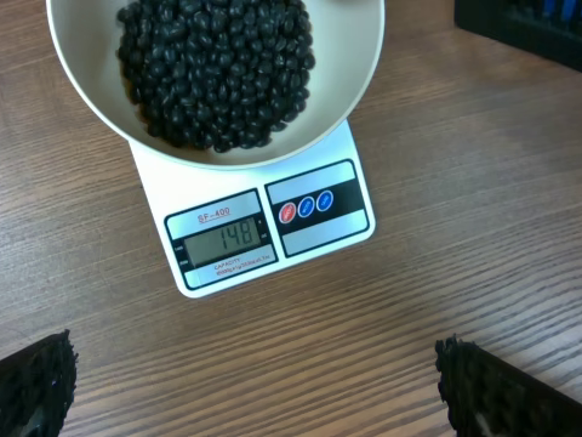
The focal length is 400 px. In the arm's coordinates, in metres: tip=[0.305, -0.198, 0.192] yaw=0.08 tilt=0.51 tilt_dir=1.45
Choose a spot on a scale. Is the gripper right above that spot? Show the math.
Scale: at (240, 273)
Spot straight below the gripper: (235, 276)
Error right in the image ≈ 0.004 m
Error up in the image ≈ 0.002 m
Image right, in the arm's axes = (cos(yaw), sin(yaw)) = (cos(0.08), sin(0.08)) = (0.997, 0.080)
Image up, in the arm's axes = (-sin(yaw), cos(yaw)) = (-0.080, 0.997)
Move = error right × image right + error up × image up = 0.004 × (0.997, 0.080) + 0.002 × (-0.080, 0.997) = (0.004, 0.002) m
Goal = tip + move = (0.305, -0.198) + (0.004, 0.002) = (0.309, -0.196) m
Distance to move = √(0.004² + 0.002²) = 0.004 m
Lined up (within 0.02 m)? 0.004 < 0.02, so yes
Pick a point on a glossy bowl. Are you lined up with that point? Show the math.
Glossy bowl: at (355, 73)
Spot straight below the gripper: (235, 276)
Error right in the image ≈ 0.062 m
Error up in the image ≈ 0.118 m
Image right, in the arm's axes = (cos(yaw), sin(yaw)) = (cos(0.08), sin(0.08)) = (0.997, 0.080)
Image up, in the arm's axes = (-sin(yaw), cos(yaw)) = (-0.080, 0.997)
Move = error right × image right + error up × image up = 0.062 × (0.997, 0.080) + 0.118 × (-0.080, 0.997) = (0.052, 0.123) m
Goal = tip + move = (0.305, -0.198) + (0.052, 0.123) = (0.357, -0.075) m
Distance to move = √(0.052² + 0.123²) = 0.134 m
Lined up (within 0.02 m)? 0.134 ≥ 0.02, so no
